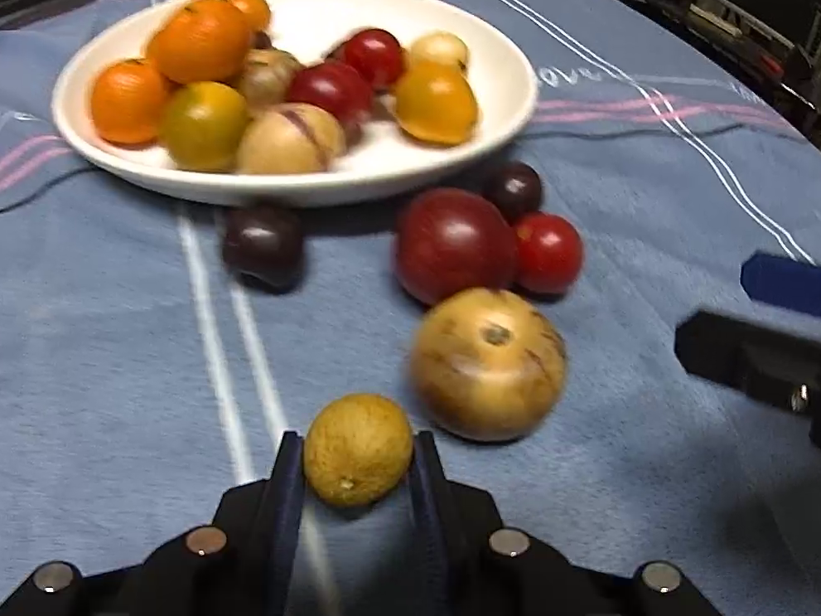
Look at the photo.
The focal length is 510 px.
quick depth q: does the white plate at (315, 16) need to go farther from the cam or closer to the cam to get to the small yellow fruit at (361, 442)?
Closer
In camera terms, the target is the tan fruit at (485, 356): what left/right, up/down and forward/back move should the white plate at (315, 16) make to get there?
Right: 6.2 cm, down: 22.1 cm, back: 18.2 cm
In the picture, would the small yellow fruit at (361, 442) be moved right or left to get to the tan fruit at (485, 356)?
Right
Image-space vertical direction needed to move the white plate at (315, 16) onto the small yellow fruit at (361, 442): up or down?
Down
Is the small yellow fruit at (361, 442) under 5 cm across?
Yes
